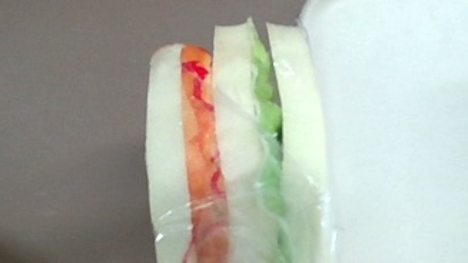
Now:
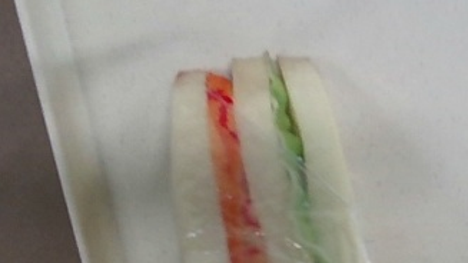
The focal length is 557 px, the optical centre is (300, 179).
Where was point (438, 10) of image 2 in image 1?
out of view
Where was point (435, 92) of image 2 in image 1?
out of view
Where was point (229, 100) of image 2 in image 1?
moved
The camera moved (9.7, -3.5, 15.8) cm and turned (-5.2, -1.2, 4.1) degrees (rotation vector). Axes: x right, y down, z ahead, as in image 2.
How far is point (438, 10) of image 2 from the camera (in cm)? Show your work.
Same point in image 1: out of view, so can't triangulate
Depth: about 18.6 cm
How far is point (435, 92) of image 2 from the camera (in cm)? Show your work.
Same point in image 1: out of view, so can't triangulate
Depth: about 19.1 cm
